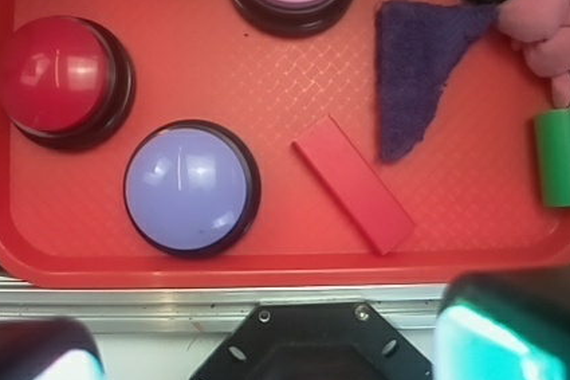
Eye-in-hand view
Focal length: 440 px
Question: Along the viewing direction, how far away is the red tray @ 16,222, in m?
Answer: About 0.283 metres

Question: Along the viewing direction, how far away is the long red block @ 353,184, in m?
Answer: About 0.271 metres

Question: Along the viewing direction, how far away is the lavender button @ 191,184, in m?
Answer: About 0.249 metres

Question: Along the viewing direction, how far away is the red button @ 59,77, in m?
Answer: About 0.252 metres

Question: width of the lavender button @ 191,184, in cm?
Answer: About 7.9 centimetres

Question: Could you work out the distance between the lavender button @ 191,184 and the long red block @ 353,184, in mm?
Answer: About 98 millimetres

